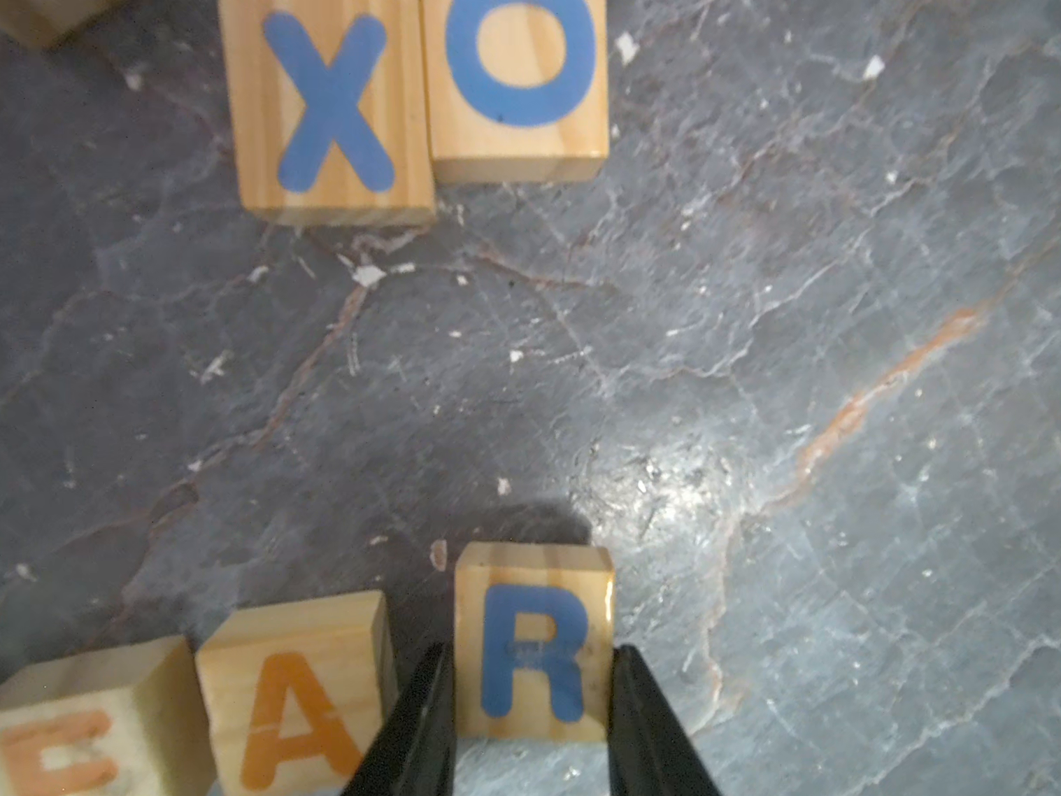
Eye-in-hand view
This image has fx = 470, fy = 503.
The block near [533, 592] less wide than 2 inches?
Yes.
